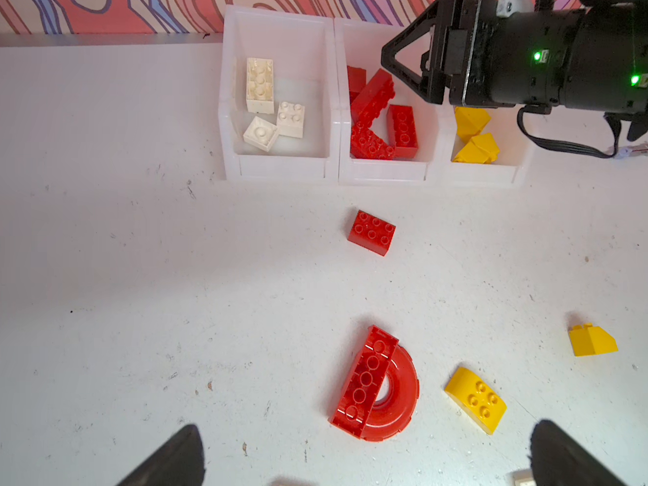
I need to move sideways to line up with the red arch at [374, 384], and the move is 0.012 m right.
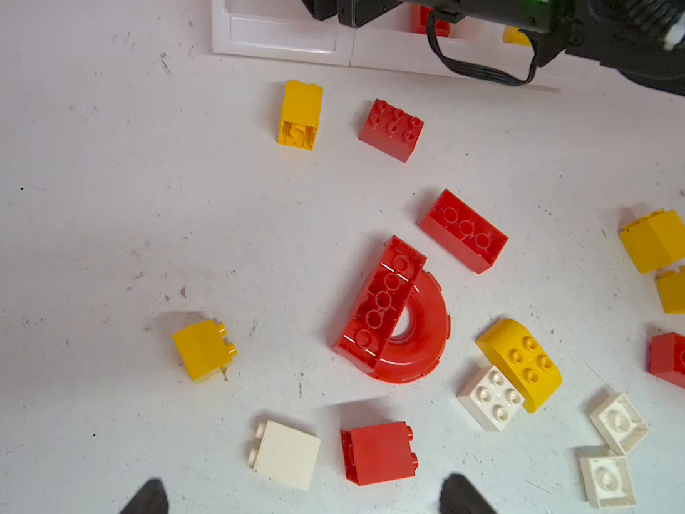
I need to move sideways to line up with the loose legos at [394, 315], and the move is 0.071 m right.
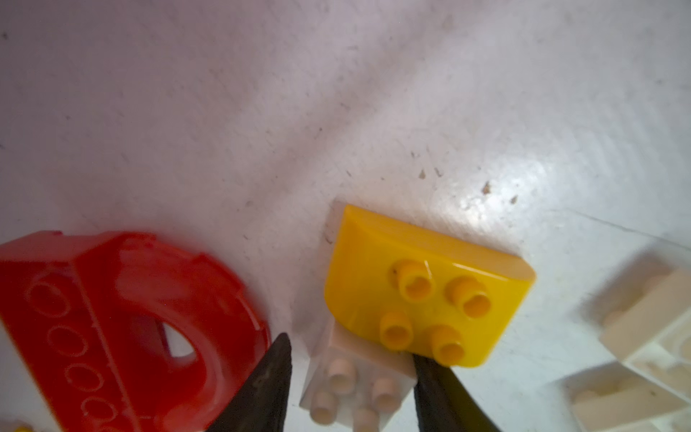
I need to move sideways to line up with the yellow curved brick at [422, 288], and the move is 0.020 m right.
